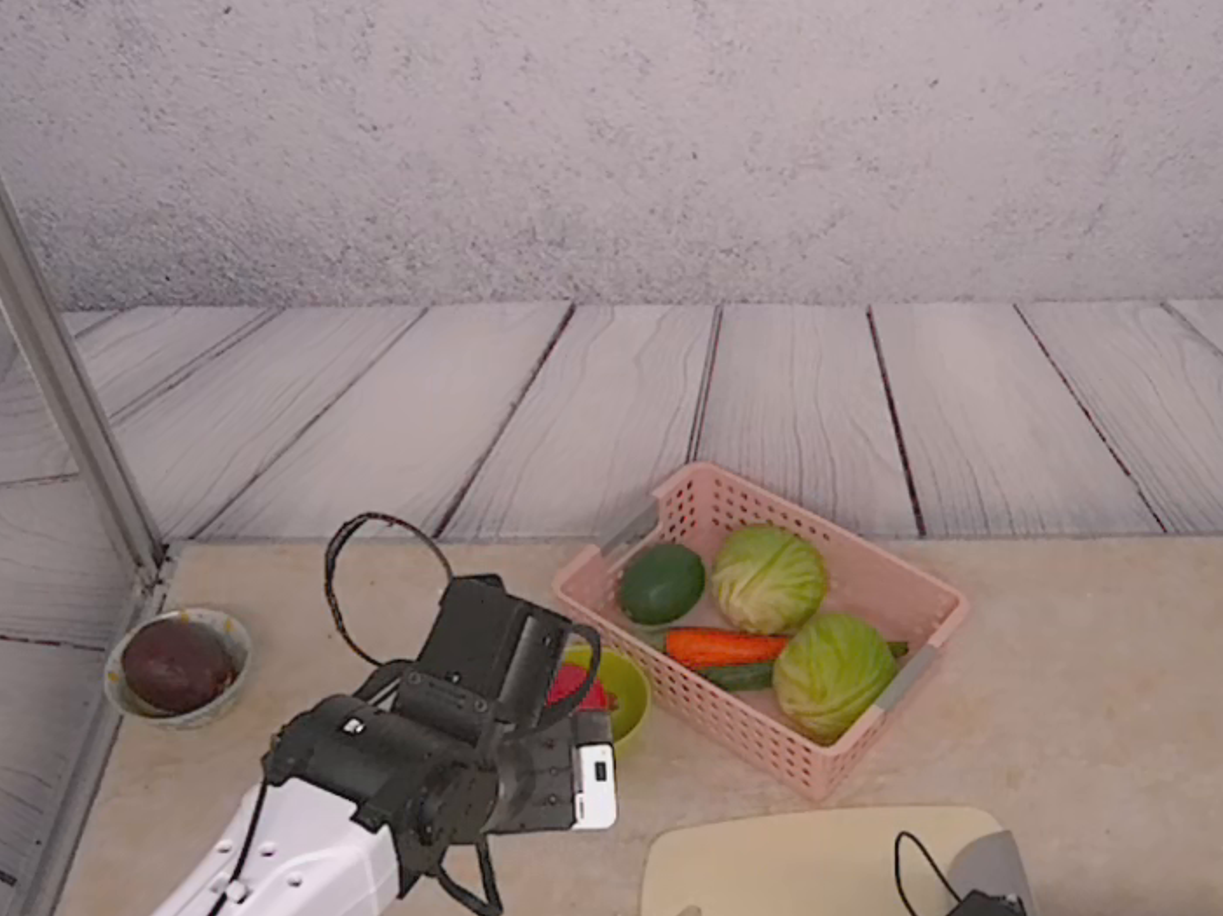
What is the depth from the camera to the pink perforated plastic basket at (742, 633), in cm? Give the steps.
Real span ≈ 24.3 cm
Opposite edges: (679, 753), (804, 513)
Span in the image = sqrt((804 - 679)^2 + (753 - 513)^2) = 271 px
Focal length ≈ 1320 px
Distance from the camera = focal length * real span / span in the image = 1320 * 24.3 / 271 = 118.4 cm
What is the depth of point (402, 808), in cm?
54.7
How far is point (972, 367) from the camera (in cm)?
112.2
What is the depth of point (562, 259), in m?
1.049
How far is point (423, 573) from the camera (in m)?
1.226
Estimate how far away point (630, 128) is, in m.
0.968
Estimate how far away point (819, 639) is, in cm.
104.5
